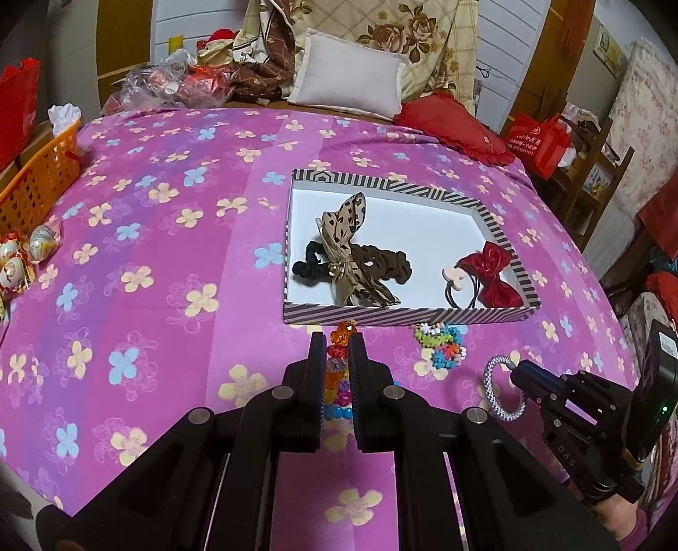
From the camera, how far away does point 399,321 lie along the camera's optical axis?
26.1 cm

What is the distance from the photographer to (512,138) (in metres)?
1.067

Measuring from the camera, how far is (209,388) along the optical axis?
0.637 ft

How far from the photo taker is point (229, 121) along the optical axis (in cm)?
54.0

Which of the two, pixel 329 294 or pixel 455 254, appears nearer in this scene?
pixel 329 294

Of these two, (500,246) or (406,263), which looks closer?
(406,263)

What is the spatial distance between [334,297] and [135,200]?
1.056ft

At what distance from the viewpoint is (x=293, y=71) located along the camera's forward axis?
2.465 ft

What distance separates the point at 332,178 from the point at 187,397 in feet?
1.094

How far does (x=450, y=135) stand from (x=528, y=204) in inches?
12.40

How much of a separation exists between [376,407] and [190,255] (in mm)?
280

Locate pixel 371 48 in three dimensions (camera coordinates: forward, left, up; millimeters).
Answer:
(791, -134, 906)

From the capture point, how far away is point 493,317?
284mm

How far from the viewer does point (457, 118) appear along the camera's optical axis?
72.7 centimetres

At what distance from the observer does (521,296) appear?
1.061 feet

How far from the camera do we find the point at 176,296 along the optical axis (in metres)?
0.240

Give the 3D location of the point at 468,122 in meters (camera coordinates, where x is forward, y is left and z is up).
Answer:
(0.722, -0.436, 0.510)

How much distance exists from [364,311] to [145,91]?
3.015 ft

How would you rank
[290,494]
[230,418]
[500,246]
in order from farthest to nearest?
[500,246] > [290,494] > [230,418]

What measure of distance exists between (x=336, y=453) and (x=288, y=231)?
22.2 centimetres

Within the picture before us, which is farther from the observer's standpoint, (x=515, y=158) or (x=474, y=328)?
(x=515, y=158)

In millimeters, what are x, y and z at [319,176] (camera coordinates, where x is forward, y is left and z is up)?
(373, 28, 144)

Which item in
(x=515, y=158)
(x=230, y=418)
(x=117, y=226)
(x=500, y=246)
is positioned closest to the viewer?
(x=230, y=418)
